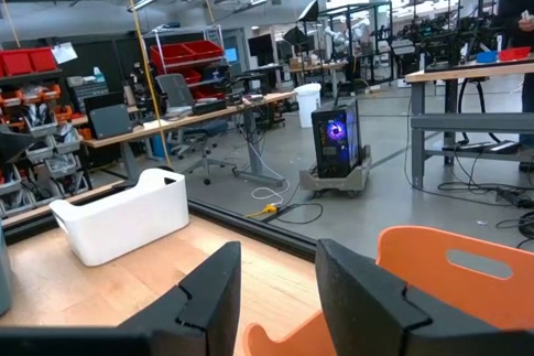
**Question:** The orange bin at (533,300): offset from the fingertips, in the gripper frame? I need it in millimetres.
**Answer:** 196 millimetres to the right, 104 millimetres down, 114 millimetres forward.

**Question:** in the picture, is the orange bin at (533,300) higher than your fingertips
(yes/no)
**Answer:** No.

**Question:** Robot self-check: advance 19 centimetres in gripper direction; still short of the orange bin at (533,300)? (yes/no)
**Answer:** No.

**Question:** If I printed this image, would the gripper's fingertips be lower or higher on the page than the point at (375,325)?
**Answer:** Higher.

